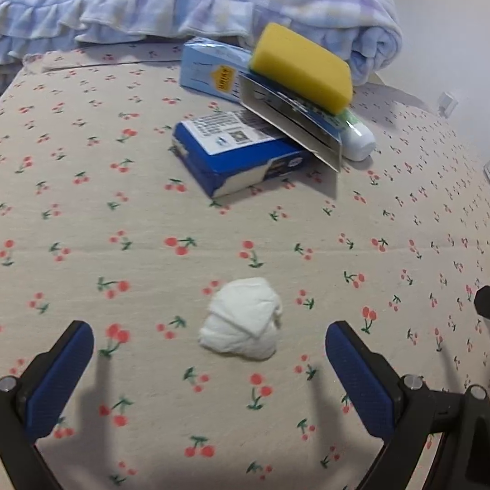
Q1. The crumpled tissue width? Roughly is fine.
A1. 0.03m

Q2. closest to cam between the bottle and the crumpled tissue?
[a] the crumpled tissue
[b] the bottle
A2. a

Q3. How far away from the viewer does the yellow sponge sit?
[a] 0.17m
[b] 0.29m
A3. a

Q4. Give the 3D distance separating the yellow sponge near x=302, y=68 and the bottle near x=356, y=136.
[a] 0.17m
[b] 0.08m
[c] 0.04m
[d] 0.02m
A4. b

